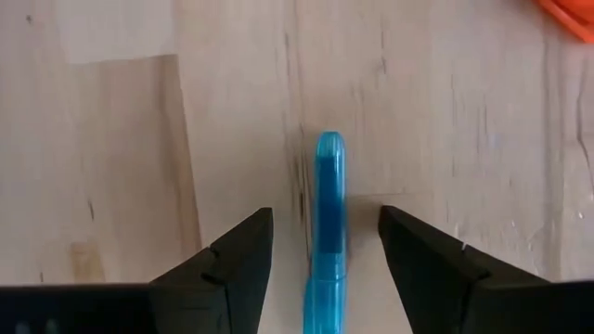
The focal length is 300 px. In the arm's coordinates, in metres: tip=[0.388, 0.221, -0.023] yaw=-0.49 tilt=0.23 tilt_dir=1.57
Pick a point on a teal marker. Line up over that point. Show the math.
Teal marker: at (329, 213)
Where the gripper would land: (329, 219)
Gap right in the picture ≈ 0.000 m
Gap up in the picture ≈ 0.007 m
Picture right, in the arm's axes = (cos(yaw), sin(yaw)) = (cos(-0.49), sin(-0.49)) = (0.882, -0.471)
Picture up, in the arm's axes = (-sin(yaw), cos(yaw)) = (0.471, 0.882)
Move = gap right × picture right + gap up × picture up = 0.000 × (0.882, -0.471) + 0.007 × (0.471, 0.882) = (0.003, 0.006) m
Target = tip + move = (0.388, 0.221) + (0.003, 0.006) = (0.391, 0.227) m
Length of the move = √(0.003² + 0.006²) = 0.007 m
Lined up before the move (within 0.02 m)? 0.007 < 0.02, so yes
